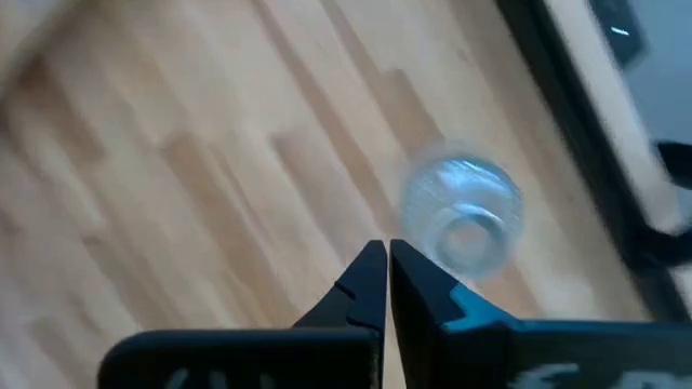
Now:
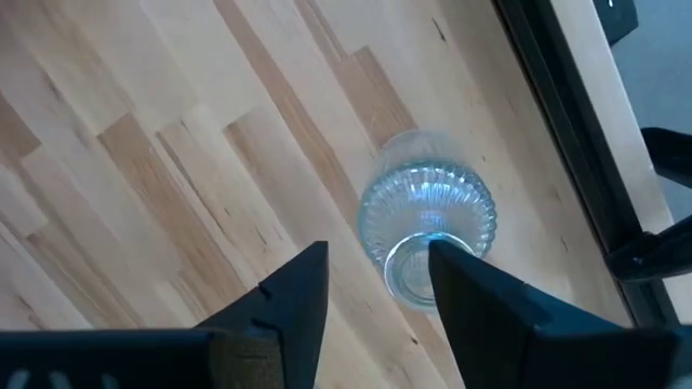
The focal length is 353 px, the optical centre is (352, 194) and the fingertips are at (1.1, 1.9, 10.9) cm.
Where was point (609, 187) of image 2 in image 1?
[619, 188]
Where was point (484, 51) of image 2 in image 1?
[502, 69]
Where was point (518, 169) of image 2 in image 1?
[536, 173]
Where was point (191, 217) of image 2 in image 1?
[236, 220]
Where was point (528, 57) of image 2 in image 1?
[540, 74]
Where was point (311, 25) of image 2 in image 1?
[349, 47]
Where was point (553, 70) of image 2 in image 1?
[562, 85]
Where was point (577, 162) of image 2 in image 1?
[591, 165]
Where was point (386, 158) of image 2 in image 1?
[415, 163]
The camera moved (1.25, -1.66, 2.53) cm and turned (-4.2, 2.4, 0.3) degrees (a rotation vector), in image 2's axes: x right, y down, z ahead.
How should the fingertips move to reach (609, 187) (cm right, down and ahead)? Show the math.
In image 1: (619, 188)
Lens distortion: small
Without the rotation = (619, 188) rotated by (4.2, -2.4, -0.3) degrees = (597, 161)
Disparity in y = 161 - 187 = -26 px
Pixels from centre = 161 - 194 = -33 px
Depth = (focal length × move down - pixels from centre × move ahead) / disparity = (353 × (-1.66) - (-33) × 2.53) / (-26) = (-585.98 - (-83.49)) / (-26) = -502.49 / (-26) = 19.3 cm
Right of the camera = (x - centre x) × depth / focal length = (609 - 352) × 19.3 / 353 = 14.1 cm
Down from the camera = (y - centre y) × depth / focal length = (187 - 194) × 19.3 / 353 = -0.4 cm
Offset = (right, down, depth) - fingertips = (14.1, -0.4, 19.3) - (1.1, 1.9, 10.9) = (13.0, -2.3, 8.4) cm
Would closing now pinch that exact spot? no
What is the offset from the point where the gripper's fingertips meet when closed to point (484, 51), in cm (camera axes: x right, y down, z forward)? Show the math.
In image 1: (502, 69)
Lens distortion: small
Without the rotation = (502, 69) rotated by (4.2, -2.4, -0.3) degrees = (488, 41)
Disparity in y = 41 - 51 = -10 px
Pixels from centre = 41 - 194 = -153 px
Depth = (focal length × move down - pixels from centre × move ahead) / disparity = (353 × (-1.66) - (-153) × 2.53) / (-10) = (-585.98 - (-387.09)) / (-10) = -198.89 / (-10) = 19.9 cm
Right of the camera ≈ 7.5 cm
Down from the camera ≈ -8.2 cm
Offset = (right, down, depth) - fingertips = (7.5, -8.2, 19.9) - (1.1, 1.9, 10.9) = (6.4, -10.1, 9.0) cm
Would closing now pinch that exact spot? no
